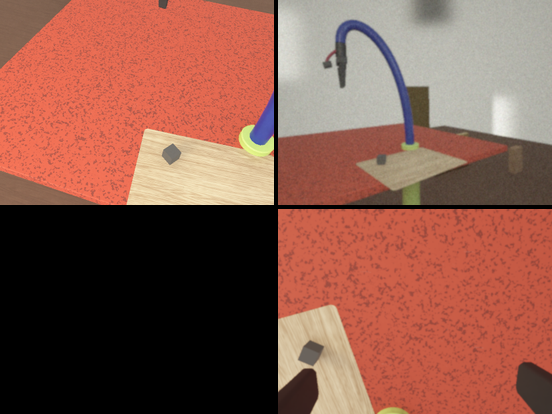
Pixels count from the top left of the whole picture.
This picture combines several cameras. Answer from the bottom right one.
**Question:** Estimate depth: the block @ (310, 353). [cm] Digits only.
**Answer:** 37.6

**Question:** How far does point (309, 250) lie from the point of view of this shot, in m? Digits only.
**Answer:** 0.361

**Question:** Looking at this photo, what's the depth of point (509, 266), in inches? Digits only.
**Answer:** 16.0

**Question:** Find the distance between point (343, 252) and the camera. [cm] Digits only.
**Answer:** 36.8

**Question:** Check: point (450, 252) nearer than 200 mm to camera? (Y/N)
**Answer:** N

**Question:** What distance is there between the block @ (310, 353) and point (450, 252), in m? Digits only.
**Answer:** 0.325

